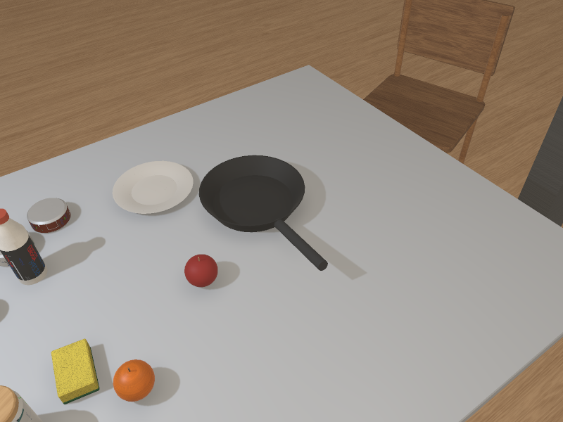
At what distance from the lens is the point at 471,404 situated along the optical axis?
78.7cm

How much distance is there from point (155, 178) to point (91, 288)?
0.335 meters

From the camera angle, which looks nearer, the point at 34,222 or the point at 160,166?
the point at 34,222

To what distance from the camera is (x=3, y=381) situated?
83.0 cm

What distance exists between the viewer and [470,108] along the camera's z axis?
2001mm

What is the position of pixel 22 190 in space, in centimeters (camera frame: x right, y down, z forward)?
(-62.5, -4.8, 118.0)

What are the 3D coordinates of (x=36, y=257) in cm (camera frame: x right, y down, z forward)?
(-48.0, 9.0, 95.4)

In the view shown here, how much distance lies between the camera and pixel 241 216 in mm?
1097

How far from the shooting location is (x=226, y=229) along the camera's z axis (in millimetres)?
1076

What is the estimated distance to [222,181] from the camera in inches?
46.23

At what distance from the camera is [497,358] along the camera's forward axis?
0.845 metres

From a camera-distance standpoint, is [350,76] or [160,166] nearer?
[160,166]

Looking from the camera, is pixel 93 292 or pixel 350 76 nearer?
pixel 93 292

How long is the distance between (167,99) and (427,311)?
95.20 inches

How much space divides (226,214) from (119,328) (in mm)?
340

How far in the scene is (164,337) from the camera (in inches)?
34.83

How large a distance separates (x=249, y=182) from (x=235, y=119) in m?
0.284
